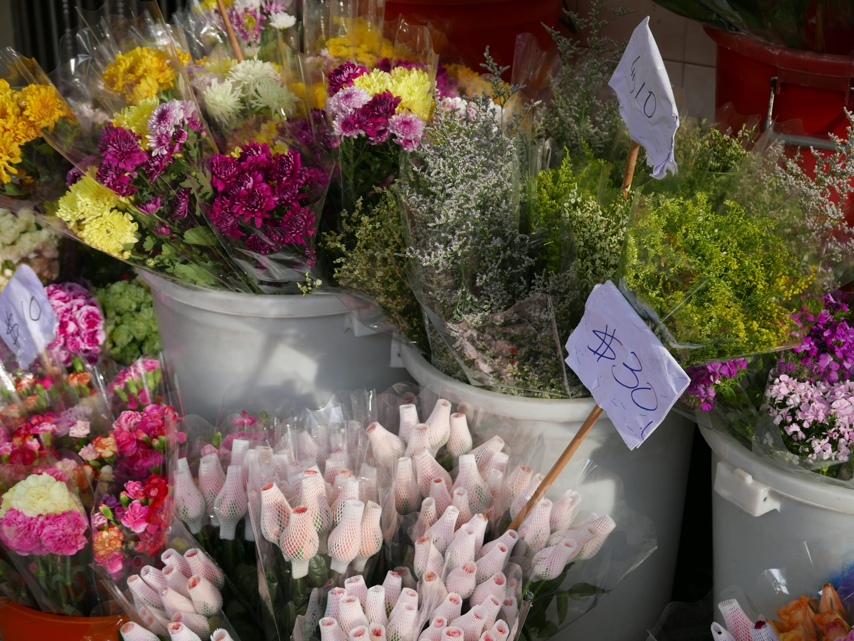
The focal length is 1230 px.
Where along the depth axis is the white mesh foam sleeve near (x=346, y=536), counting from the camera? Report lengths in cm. It's 121.9 centimetres away.
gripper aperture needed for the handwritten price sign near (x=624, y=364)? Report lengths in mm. I'd estimate 83 millimetres.
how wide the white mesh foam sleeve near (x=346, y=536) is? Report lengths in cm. Approximately 3.2 centimetres.
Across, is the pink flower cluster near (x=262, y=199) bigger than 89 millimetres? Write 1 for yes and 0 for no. 1
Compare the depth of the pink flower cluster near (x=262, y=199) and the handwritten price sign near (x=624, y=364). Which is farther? I think the pink flower cluster.
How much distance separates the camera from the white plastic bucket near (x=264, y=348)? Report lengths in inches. Approximately 62.9 inches.
